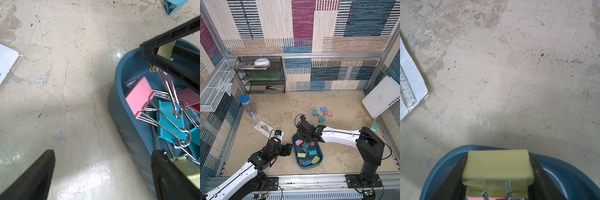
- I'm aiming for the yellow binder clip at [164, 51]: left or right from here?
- Right
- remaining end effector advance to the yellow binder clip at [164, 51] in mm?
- 75 mm
